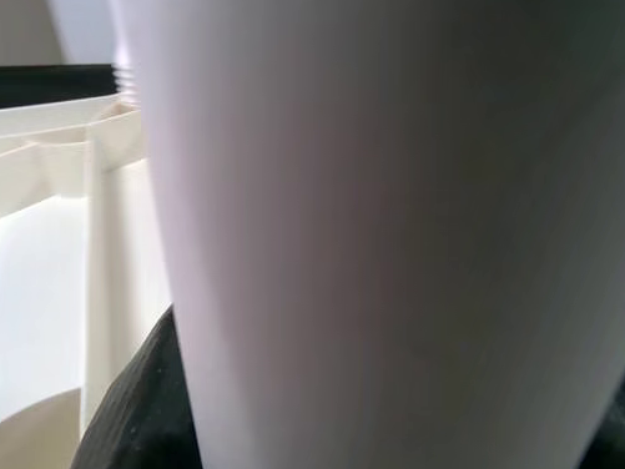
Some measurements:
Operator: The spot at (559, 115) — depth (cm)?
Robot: 4.3 cm.
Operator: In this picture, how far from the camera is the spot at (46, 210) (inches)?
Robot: The camera is 11.2 in from the spot at (46, 210).
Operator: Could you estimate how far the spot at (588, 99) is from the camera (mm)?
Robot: 43 mm.
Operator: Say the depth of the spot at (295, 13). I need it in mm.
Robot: Depth: 41 mm.
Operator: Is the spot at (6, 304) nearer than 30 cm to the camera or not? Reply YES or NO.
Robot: YES
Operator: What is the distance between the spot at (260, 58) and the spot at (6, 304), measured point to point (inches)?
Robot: approx 8.3 in
